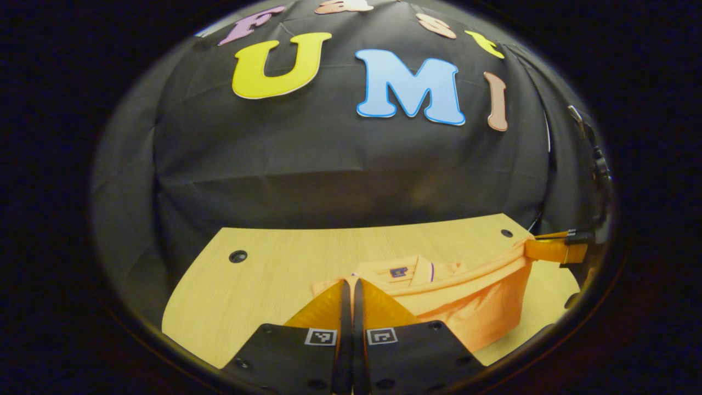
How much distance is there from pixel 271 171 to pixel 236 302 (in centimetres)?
41.3

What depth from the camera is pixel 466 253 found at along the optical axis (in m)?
0.386

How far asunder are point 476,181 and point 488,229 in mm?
210

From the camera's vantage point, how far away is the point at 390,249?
435 millimetres

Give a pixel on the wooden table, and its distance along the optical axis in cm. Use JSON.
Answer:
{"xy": [263, 285], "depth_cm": 31.0}

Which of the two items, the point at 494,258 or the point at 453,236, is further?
the point at 453,236

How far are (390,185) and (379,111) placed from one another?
0.844 ft

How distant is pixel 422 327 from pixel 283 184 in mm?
512

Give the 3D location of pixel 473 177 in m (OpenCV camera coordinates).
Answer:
(0.460, -0.103, 0.534)

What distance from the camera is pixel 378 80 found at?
0.389 metres

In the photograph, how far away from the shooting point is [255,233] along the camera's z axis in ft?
1.617

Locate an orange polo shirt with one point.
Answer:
(471, 307)

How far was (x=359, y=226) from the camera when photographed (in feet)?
1.870

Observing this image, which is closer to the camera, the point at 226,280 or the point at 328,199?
the point at 226,280

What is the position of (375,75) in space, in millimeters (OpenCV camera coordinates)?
(74, -416, 379)

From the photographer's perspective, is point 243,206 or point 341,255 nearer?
point 341,255

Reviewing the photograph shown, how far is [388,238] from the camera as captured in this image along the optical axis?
1.573 ft

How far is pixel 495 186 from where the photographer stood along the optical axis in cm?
55.3

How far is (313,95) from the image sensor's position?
405mm
